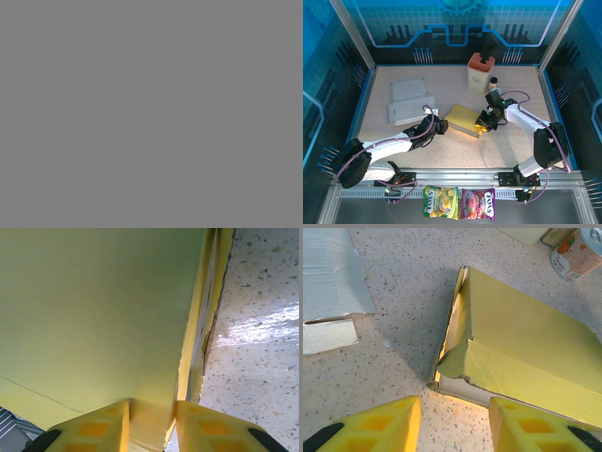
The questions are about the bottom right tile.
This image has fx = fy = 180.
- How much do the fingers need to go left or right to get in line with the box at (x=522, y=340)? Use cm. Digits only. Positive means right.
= 5.5
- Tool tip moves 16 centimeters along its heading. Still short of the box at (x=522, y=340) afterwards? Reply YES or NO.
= NO
